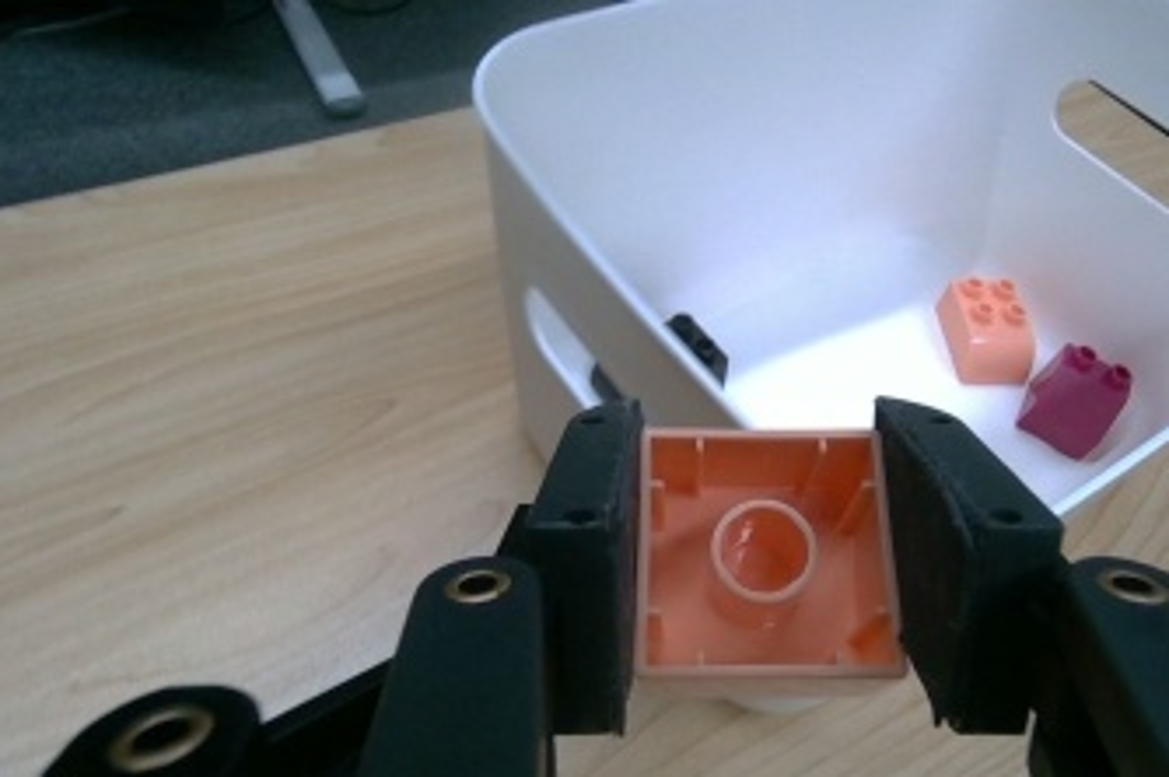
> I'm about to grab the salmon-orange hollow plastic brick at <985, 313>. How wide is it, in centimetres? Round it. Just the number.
4
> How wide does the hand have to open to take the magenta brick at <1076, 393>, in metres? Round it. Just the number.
0.04
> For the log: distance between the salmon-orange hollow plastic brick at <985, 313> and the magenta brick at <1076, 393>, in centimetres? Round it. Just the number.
5
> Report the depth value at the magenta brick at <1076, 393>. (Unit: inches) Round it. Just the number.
13
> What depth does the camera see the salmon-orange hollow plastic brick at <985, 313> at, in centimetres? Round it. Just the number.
34
